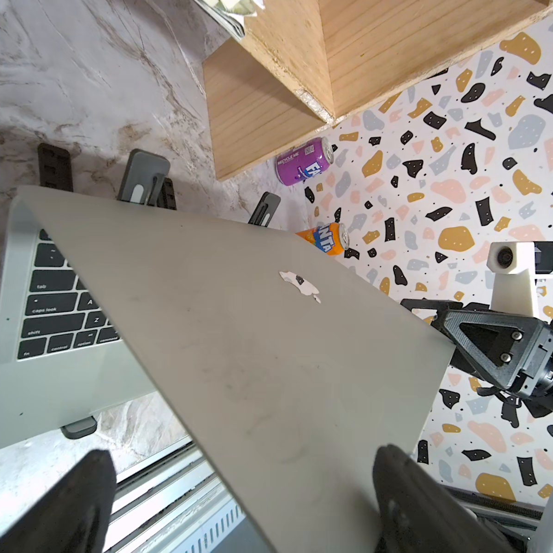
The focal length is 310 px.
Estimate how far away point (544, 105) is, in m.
0.58
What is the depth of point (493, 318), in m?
0.29
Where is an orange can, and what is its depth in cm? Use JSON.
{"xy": [330, 237], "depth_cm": 63.1}
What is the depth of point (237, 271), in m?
0.20
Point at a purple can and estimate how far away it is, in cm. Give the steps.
Position in the image: (308, 160)
Edge pixels: (277, 174), (332, 148)
Span in the image = √((332 - 277)² + (174 - 148)²) = 61 px
True span ≈ 12.2 cm
Depth = focal length × true span / span in the image = 310 × 12.2 / 61 = 62.0 cm
